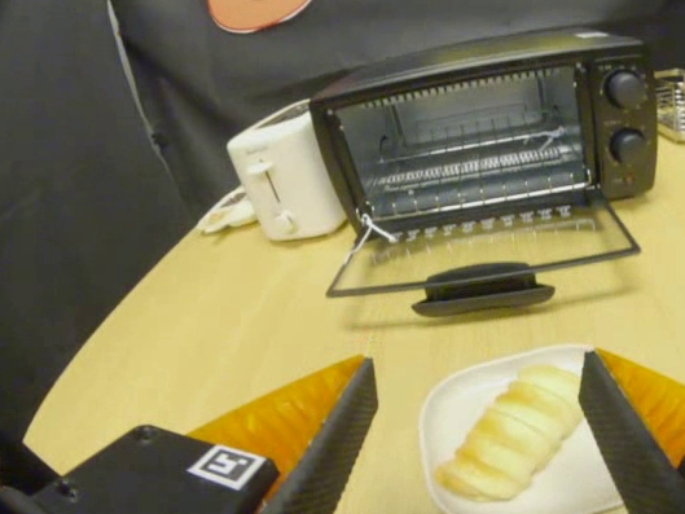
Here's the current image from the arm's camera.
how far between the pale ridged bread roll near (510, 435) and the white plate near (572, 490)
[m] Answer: 0.053
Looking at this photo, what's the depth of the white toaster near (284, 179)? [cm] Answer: 49.1
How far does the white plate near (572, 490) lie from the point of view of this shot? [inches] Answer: 6.5
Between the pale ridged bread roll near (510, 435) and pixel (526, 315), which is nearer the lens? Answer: pale ridged bread roll near (510, 435)
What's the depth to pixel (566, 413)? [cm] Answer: 19.7
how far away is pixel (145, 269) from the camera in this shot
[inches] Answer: 35.6
